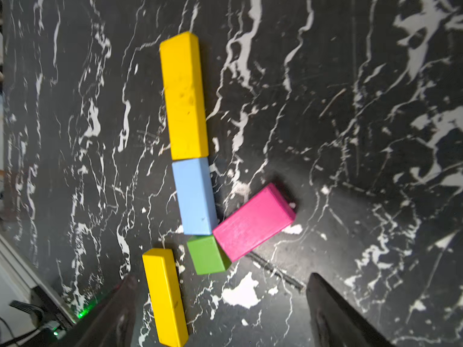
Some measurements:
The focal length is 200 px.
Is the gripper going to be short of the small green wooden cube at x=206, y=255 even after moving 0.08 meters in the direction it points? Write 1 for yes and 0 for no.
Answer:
0
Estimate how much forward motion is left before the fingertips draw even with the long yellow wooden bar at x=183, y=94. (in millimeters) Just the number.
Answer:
104
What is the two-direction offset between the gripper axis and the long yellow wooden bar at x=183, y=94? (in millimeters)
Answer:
33 left / 65 up
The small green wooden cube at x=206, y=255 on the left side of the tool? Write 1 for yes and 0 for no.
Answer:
1
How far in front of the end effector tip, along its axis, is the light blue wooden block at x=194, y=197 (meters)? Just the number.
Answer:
0.077
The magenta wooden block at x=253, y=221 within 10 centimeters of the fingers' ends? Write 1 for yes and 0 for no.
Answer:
1
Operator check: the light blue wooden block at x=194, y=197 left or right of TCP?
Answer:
left
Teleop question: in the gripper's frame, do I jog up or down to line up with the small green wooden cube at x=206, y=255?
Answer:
down
